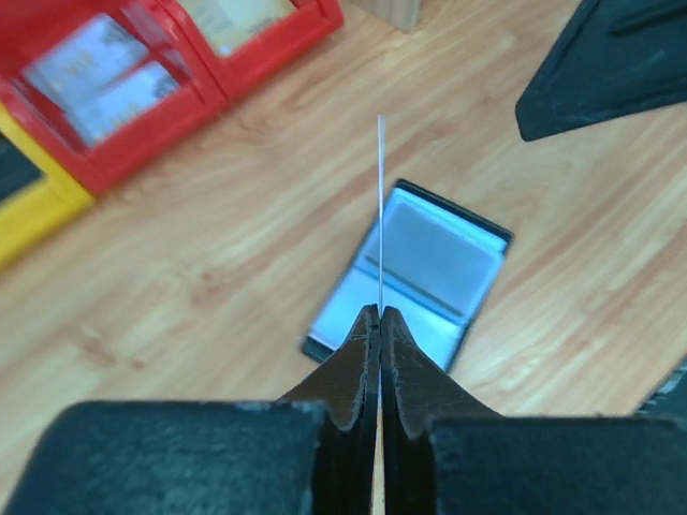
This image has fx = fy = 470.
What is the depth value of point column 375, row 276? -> 344 millimetres
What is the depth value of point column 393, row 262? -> 345 millimetres
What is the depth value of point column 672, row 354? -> 330 millimetres
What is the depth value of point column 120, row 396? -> 336 millimetres
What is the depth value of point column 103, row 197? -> 379 millimetres
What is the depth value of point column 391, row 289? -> 342 millimetres
